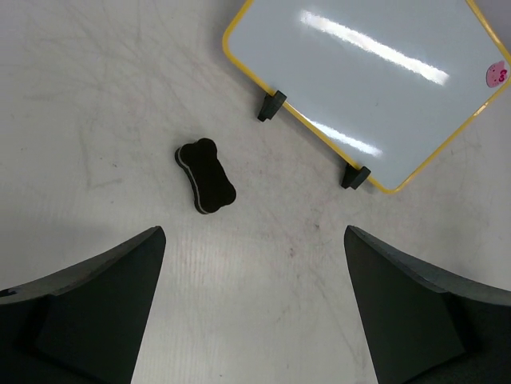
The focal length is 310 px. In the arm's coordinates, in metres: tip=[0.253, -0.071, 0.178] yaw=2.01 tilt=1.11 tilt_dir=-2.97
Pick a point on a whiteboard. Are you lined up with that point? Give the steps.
Whiteboard: at (386, 78)
Spot straight below the gripper: (170, 239)
Offset right in the image ~ 0.216 m
Offset up in the image ~ 0.185 m
Image right, in the arm's axes = (cos(yaw), sin(yaw)) = (cos(2.01), sin(2.01)) = (-0.425, 0.905)
Image up, in the arm's axes = (-sin(yaw), cos(yaw)) = (-0.905, -0.425)
Move = offset right * image right + offset up * image up = 0.216 * (-0.425, 0.905) + 0.185 * (-0.905, -0.425) = (-0.259, 0.117) m
Goal = tip + move = (0.253, -0.071) + (-0.259, 0.117) = (-0.006, 0.046) m
Distance to move = sqrt((-0.259)**2 + 0.117**2) = 0.284 m
Lined up (within 0.02 m)? 0.284 >= 0.02, so no
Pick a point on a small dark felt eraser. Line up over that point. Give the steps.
Small dark felt eraser: at (213, 190)
Spot straight below the gripper: (170, 239)
Offset right in the image ~ 0.035 m
Offset up in the image ~ 0.048 m
Image right, in the arm's axes = (cos(yaw), sin(yaw)) = (cos(2.01), sin(2.01)) = (-0.425, 0.905)
Image up, in the arm's axes = (-sin(yaw), cos(yaw)) = (-0.905, -0.425)
Move = offset right * image right + offset up * image up = 0.035 * (-0.425, 0.905) + 0.048 * (-0.905, -0.425) = (-0.058, 0.011) m
Goal = tip + move = (0.253, -0.071) + (-0.058, 0.011) = (0.195, -0.060) m
Distance to move = sqrt((-0.058)**2 + 0.011**2) = 0.059 m
Lined up before the move (within 0.02 m)? 0.059 >= 0.02, so no
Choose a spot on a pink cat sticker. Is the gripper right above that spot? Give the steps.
Pink cat sticker: at (497, 72)
Spot straight below the gripper: (170, 239)
Offset right in the image ~ 0.340 m
Offset up in the image ~ 0.197 m
Image right, in the arm's axes = (cos(yaw), sin(yaw)) = (cos(2.01), sin(2.01)) = (-0.425, 0.905)
Image up, in the arm's axes = (-sin(yaw), cos(yaw)) = (-0.905, -0.425)
Move = offset right * image right + offset up * image up = 0.340 * (-0.425, 0.905) + 0.197 * (-0.905, -0.425) = (-0.323, 0.224) m
Goal = tip + move = (0.253, -0.071) + (-0.323, 0.224) = (-0.070, 0.153) m
Distance to move = sqrt((-0.323)**2 + 0.224**2) = 0.393 m
Lined up (within 0.02 m)? 0.393 >= 0.02, so no
